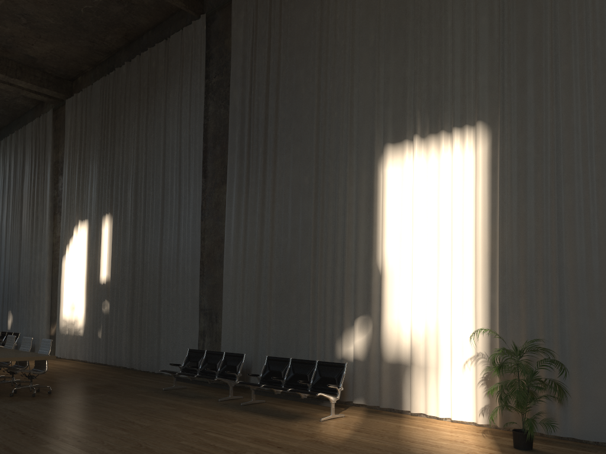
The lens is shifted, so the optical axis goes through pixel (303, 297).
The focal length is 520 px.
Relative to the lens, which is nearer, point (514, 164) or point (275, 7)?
point (514, 164)

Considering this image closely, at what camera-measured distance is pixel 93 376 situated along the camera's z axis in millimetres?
12522

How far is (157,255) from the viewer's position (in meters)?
13.3

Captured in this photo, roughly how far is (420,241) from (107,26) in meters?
11.4

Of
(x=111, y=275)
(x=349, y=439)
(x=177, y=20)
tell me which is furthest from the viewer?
(x=111, y=275)

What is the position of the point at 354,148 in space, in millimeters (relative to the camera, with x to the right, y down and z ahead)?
(905, -2640, 9195)

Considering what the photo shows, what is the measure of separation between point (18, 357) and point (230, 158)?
5.83m

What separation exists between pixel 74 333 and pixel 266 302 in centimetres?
868

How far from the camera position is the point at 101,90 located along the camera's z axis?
15.7 meters

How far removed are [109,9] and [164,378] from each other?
9545 millimetres

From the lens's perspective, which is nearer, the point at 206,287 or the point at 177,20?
the point at 206,287

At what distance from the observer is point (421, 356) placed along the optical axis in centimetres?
810

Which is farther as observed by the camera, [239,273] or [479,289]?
[239,273]

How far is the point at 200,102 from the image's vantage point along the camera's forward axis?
1232 cm

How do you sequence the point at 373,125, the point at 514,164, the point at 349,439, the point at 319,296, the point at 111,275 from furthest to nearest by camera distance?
the point at 111,275, the point at 319,296, the point at 373,125, the point at 514,164, the point at 349,439

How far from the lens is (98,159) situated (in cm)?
1557

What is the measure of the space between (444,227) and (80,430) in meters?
5.88

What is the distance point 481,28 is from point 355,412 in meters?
6.14

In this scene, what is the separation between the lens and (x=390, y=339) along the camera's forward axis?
846 cm

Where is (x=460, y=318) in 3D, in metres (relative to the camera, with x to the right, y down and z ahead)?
(2.31, 0.32, 7.66)

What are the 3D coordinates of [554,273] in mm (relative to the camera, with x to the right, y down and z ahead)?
(3276, -304, 6783)

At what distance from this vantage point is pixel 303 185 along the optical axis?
390 inches

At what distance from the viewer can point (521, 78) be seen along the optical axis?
23.7 feet
